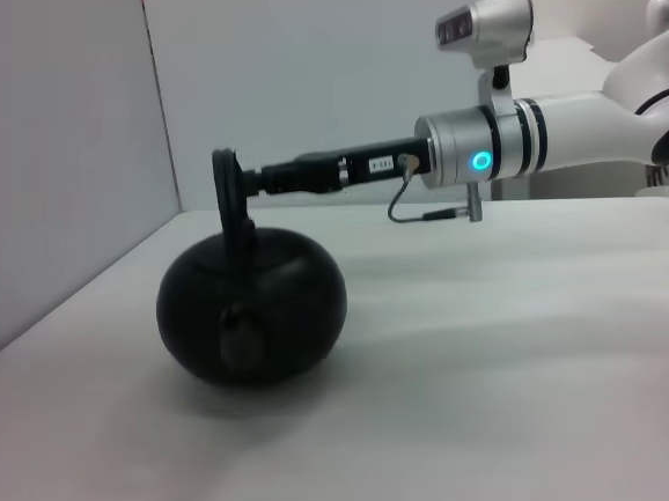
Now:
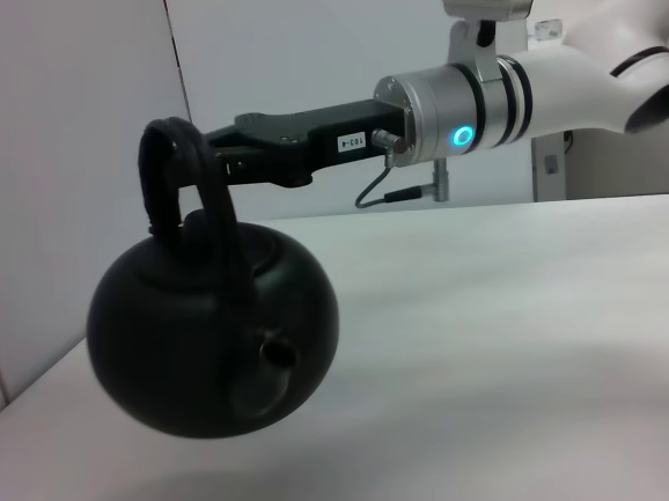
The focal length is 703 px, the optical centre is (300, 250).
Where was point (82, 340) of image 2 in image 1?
[45, 317]
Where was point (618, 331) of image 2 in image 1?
[559, 317]
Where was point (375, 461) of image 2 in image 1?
[323, 431]
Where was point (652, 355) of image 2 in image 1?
[588, 339]
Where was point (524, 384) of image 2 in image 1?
[468, 364]
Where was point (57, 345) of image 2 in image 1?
[19, 321]
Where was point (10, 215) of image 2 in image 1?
out of view
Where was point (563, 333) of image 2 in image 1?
[507, 318]
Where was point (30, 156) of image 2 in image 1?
out of view
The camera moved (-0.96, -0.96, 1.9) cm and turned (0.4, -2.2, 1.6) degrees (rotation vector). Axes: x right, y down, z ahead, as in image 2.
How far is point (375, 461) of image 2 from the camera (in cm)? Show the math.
Match in image 1: (323, 431)
Lens distortion: small
Without the rotation = (323, 431) rotated by (-0.4, 2.2, -1.6) degrees = (355, 436)
Parallax in y = 436 - 461 = -25 px
Pixels from centre = 436 - 250 = 186 px
Depth = (focal length * move down - pixels from centre * move ahead) / parallax = (703 * (-0.96) - 186 * 1.9) / (-25) = (-674.88 - 353.4) / (-25) = -1028.28 / (-25) = 41.1 cm
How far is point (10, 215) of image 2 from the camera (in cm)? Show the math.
Match in image 1: out of view, so can't triangulate
Depth by eye ≈ 57.1 cm
